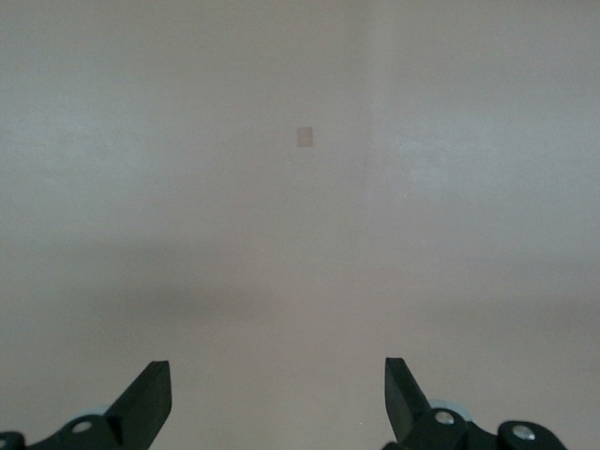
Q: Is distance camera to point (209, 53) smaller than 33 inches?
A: Yes.
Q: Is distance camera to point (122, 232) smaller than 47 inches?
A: Yes.
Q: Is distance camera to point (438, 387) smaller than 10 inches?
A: No.
